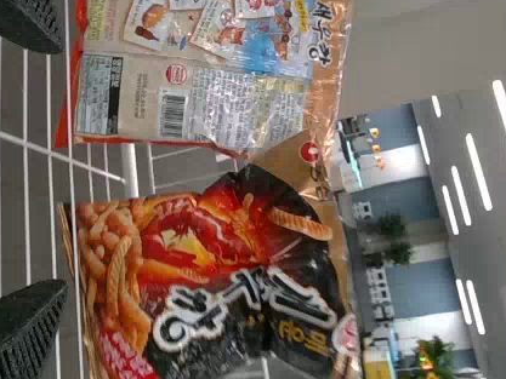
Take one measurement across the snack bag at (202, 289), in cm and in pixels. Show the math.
True size ~ 16.9 cm
Opposite edges: (85, 312), (347, 261)
Size in pixels = sqrt((347 - 85)**2 + (312 - 261)**2) = 267 px
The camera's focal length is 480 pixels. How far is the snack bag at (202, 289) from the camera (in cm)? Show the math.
Depth = focal length * true size / size in pixels = 480 * 16.9 / 267 = 30.4 cm
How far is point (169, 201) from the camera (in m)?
0.324
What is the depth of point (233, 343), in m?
0.301
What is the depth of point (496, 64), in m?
1.851
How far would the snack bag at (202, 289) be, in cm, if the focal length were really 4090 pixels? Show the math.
Depth = focal length * true size / size in pixels = 4090 * 16.9 / 267 = 258.9 cm
